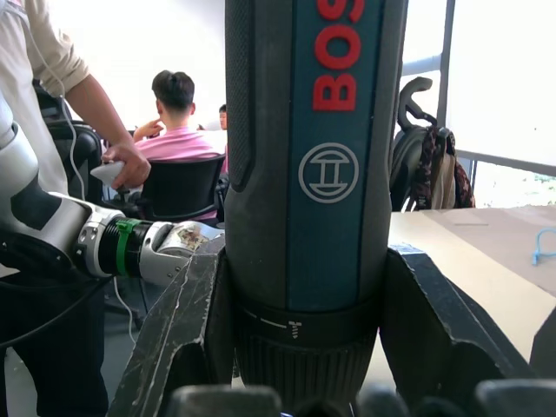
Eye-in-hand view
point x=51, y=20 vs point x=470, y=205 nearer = Point x=51, y=20
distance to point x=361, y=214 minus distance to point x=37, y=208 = -23 centimetres
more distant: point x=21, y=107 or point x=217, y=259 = Point x=21, y=107
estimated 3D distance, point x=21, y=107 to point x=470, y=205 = 112 centimetres
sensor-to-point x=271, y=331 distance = 8 centimetres
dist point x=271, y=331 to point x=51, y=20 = 83 centimetres
